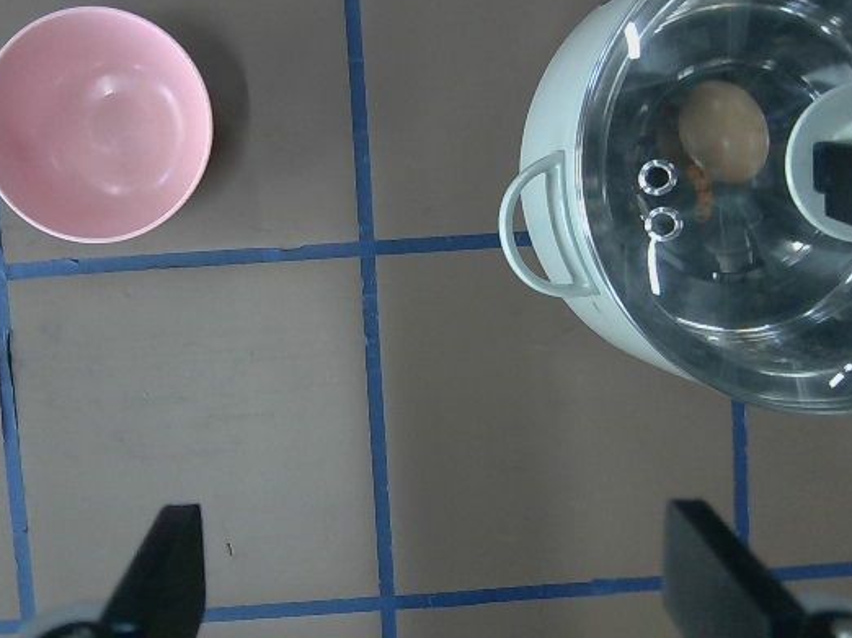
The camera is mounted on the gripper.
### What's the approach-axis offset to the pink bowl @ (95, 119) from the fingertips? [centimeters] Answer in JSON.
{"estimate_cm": 33.1}

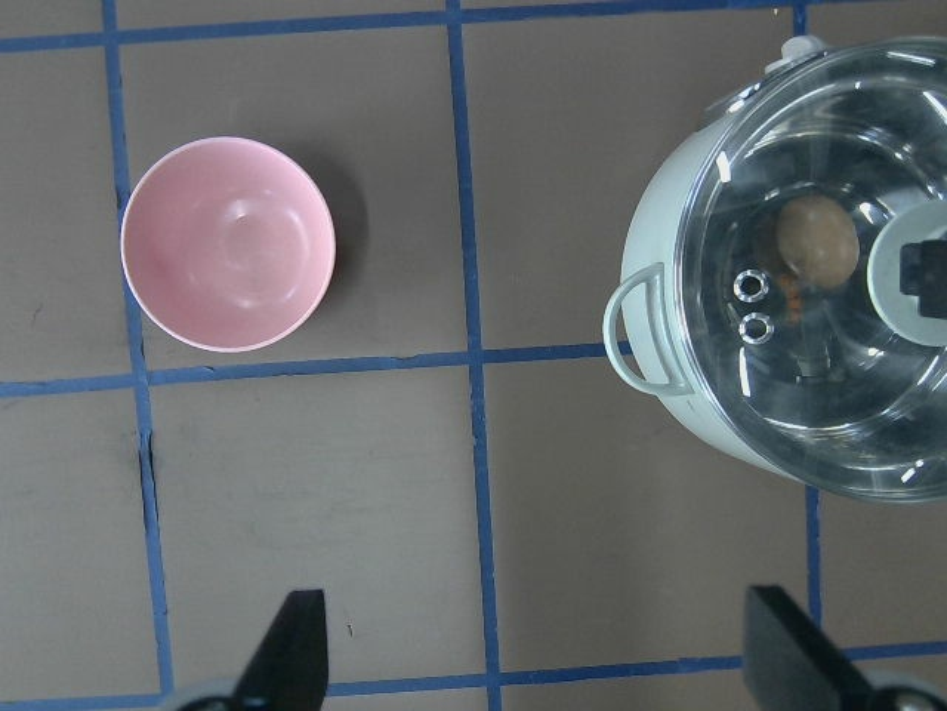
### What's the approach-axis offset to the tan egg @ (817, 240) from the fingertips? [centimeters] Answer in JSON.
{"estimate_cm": 26.1}

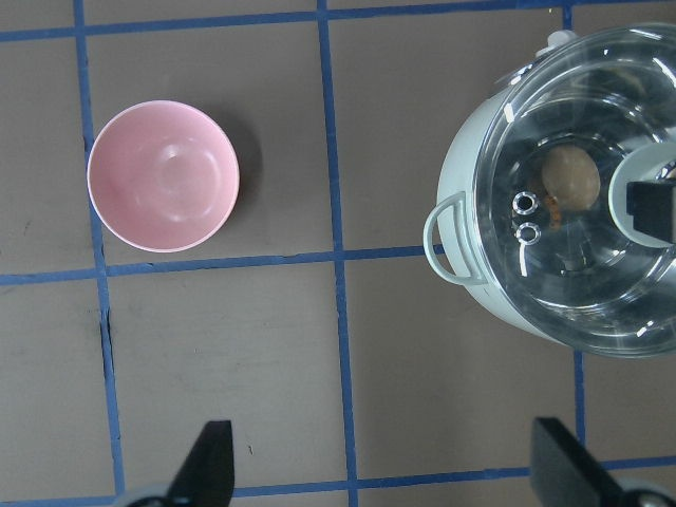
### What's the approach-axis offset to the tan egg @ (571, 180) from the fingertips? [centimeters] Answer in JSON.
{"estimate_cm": 26.5}

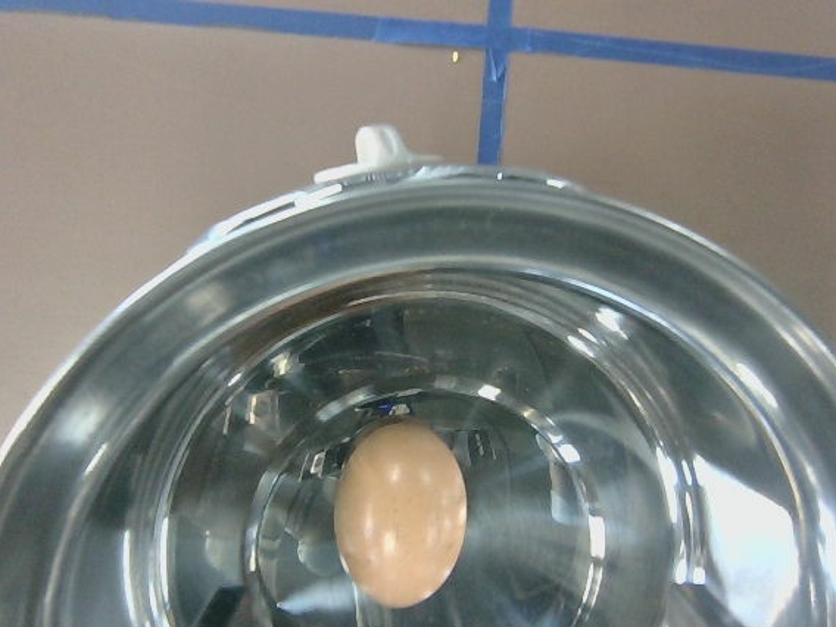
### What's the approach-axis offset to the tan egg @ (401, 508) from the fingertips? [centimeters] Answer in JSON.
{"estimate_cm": 4.9}

